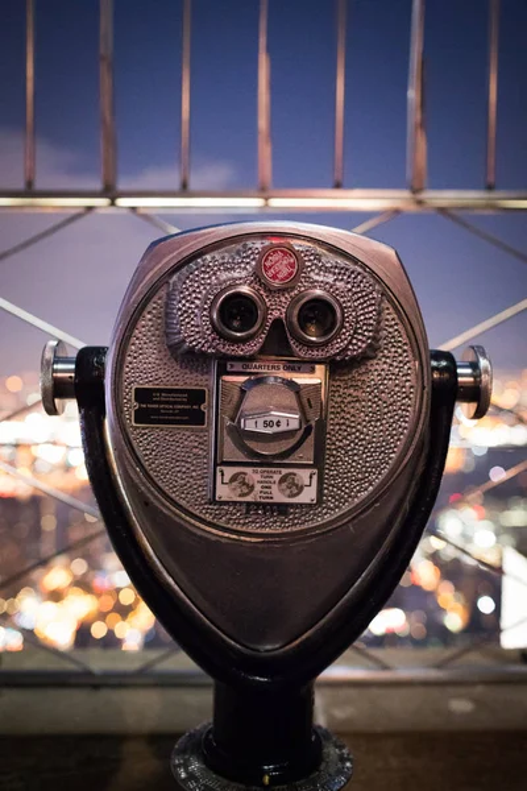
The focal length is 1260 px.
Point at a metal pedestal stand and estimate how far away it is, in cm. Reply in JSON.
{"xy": [261, 745], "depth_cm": 121.4}
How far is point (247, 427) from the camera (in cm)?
109.1
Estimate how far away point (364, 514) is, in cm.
112.1
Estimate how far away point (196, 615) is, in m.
1.14
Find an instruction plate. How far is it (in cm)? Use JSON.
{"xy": [170, 406], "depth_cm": 110.4}
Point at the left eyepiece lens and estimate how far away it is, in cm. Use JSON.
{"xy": [237, 313], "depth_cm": 111.0}
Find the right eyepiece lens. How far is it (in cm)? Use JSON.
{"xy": [314, 317], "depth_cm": 111.2}
